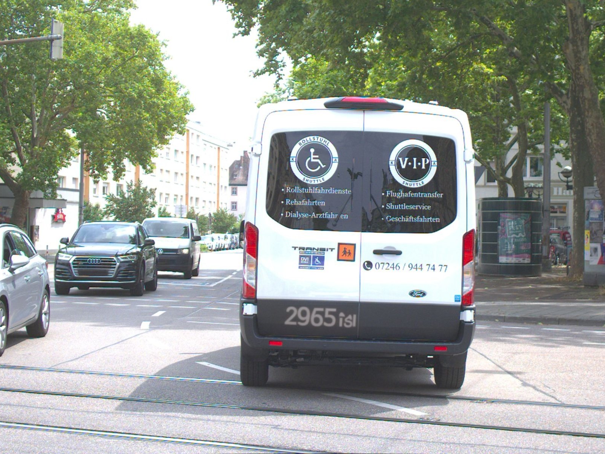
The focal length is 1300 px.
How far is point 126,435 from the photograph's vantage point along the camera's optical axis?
9.10m

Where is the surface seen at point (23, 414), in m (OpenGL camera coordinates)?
(-2.13, -1.42, -9.91)

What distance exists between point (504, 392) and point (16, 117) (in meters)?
59.5

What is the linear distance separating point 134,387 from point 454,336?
312cm

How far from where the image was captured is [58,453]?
8.31m

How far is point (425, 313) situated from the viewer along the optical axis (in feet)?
33.7

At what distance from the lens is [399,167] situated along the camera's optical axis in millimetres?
10132

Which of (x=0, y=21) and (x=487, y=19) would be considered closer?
(x=487, y=19)

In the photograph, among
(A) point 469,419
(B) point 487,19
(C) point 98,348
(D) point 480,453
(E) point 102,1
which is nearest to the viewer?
(D) point 480,453

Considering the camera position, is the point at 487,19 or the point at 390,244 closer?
the point at 390,244

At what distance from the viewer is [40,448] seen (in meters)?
8.41

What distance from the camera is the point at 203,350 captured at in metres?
15.3

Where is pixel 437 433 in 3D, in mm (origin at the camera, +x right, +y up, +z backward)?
(968, -1464, -9281)

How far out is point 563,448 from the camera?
8647mm

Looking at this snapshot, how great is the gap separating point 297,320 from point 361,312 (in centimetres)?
52

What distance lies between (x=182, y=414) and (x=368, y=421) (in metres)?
1.43

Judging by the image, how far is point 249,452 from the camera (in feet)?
28.0

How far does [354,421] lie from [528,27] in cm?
3448

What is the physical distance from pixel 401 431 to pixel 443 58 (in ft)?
123

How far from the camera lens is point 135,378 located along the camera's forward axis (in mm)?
12358

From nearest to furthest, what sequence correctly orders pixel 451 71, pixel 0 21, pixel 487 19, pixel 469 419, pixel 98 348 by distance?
pixel 469 419, pixel 98 348, pixel 487 19, pixel 451 71, pixel 0 21

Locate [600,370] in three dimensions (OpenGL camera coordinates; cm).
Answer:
(323, -155, -1403)

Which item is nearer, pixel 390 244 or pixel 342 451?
pixel 342 451
